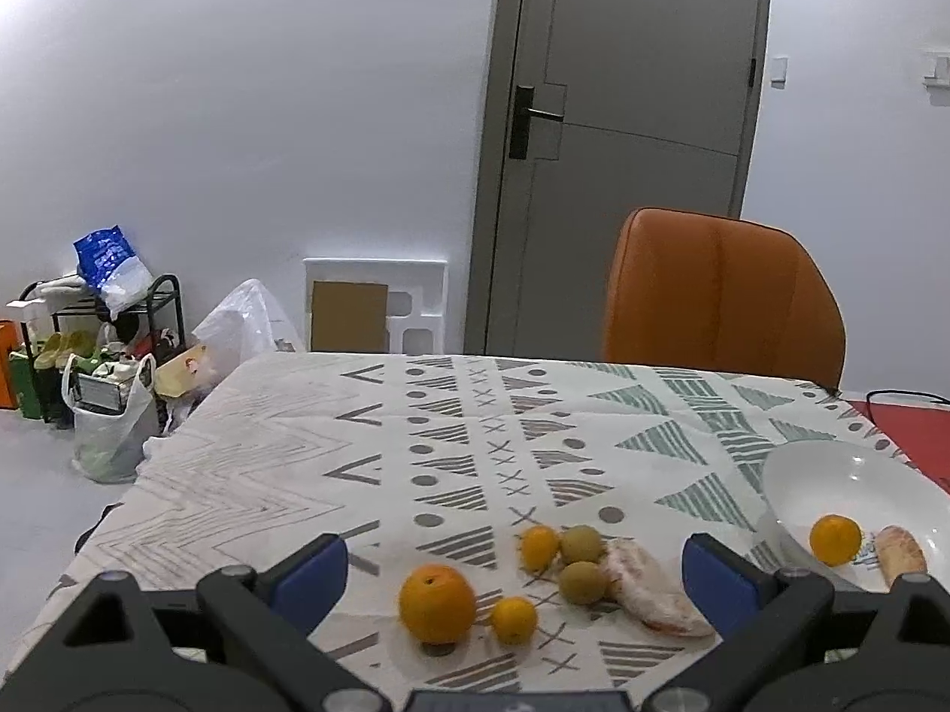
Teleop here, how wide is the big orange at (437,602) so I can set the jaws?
39 mm

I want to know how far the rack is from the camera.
1582 mm

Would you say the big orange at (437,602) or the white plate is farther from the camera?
the white plate

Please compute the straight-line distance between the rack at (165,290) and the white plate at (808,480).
1895 mm

